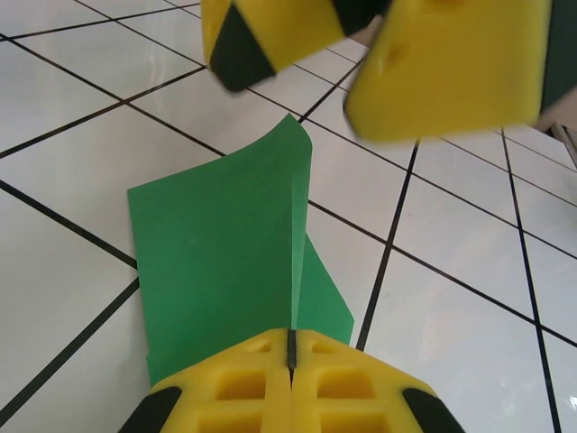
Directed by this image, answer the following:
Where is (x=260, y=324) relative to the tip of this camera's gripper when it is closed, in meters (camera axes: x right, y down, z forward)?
(-0.013, 0.012, 0.061)

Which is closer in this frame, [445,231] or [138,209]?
[138,209]

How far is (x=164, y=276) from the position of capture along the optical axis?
158 mm

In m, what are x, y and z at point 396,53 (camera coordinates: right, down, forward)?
(0.021, -0.032, 0.069)

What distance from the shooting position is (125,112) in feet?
0.768

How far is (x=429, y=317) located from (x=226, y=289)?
4.33 inches

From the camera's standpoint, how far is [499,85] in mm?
69

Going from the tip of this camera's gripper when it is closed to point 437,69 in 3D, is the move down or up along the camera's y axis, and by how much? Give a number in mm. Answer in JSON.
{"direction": "up", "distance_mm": 63}

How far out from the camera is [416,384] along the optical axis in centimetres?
6.5

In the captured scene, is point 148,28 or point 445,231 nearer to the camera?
point 445,231

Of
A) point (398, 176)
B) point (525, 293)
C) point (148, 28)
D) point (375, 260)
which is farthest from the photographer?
point (148, 28)

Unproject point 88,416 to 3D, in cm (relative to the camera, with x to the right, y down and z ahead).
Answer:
(-6.5, 6.5, 11.5)

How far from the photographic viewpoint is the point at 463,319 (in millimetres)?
197

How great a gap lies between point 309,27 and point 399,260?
0.469ft

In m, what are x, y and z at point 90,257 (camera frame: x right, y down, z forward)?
(-0.086, 0.017, 0.154)

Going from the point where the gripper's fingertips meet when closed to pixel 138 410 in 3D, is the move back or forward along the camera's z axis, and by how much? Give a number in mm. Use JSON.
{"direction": "back", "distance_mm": 36}

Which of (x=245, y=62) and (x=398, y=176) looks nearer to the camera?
(x=245, y=62)

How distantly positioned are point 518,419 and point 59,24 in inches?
15.98

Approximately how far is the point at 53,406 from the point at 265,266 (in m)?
0.098

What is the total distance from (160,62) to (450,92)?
0.935ft

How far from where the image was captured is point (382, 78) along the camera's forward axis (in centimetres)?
7.0

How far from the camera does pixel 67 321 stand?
133 millimetres

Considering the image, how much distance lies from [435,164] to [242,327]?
247mm

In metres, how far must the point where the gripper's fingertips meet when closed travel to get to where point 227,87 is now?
0.085

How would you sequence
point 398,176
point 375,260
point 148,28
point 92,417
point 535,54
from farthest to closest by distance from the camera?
point 148,28 > point 398,176 > point 375,260 > point 92,417 > point 535,54

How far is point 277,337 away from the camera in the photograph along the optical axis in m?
0.084

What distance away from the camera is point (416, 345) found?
0.175 meters
